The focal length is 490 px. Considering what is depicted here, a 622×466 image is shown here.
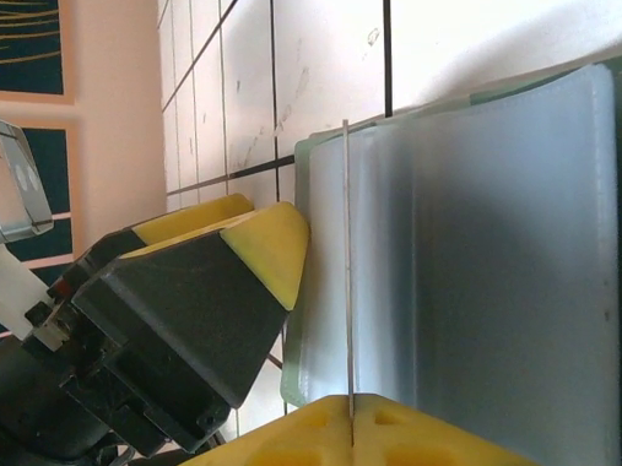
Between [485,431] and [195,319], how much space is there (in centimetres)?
8.9

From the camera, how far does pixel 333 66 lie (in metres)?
0.175

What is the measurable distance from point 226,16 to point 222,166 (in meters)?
0.094

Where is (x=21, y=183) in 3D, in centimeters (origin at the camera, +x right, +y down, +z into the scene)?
(-10.4, -1.8, 18.0)

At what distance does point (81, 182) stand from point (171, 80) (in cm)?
20.0

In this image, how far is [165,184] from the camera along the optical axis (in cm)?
65.9

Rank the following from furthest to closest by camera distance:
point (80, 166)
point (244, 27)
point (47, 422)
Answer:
point (80, 166), point (244, 27), point (47, 422)

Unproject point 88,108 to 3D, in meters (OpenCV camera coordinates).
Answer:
(-0.280, -0.157, 0.632)

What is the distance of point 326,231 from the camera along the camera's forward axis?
0.165 metres

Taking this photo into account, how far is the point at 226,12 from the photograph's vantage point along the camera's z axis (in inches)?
12.10

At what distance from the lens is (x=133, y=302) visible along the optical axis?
0.469 ft

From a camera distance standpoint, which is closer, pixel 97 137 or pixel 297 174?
pixel 297 174

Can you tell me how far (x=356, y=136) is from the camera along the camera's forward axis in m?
0.140

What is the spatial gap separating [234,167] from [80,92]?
42.6cm

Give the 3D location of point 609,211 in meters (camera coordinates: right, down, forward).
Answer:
(0.046, -0.003, 0.071)

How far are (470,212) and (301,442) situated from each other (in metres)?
0.055

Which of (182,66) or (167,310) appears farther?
(182,66)

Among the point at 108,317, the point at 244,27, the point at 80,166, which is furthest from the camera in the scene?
the point at 80,166

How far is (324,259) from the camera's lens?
167 mm

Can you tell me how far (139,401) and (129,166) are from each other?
1.744 feet

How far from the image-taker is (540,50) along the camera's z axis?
0.092 meters

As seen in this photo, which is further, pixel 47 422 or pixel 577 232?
pixel 47 422

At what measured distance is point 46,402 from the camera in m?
0.182
